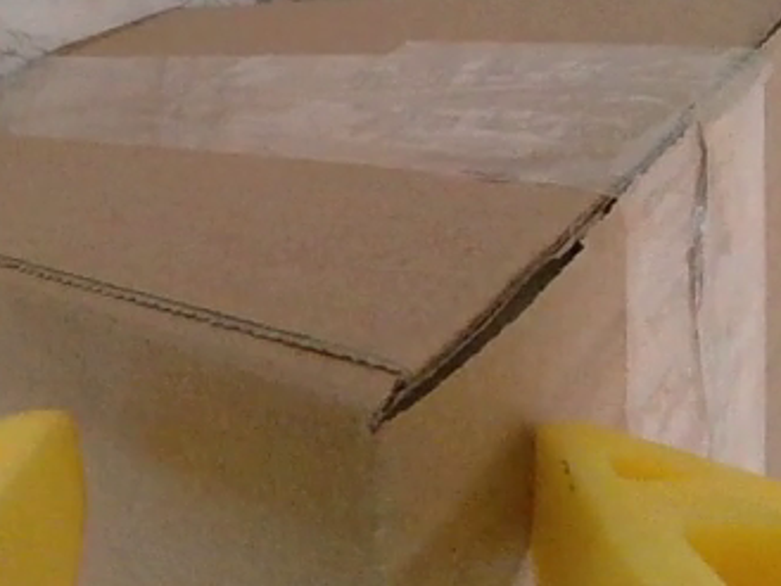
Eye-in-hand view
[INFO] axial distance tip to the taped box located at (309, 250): 1.2 centimetres
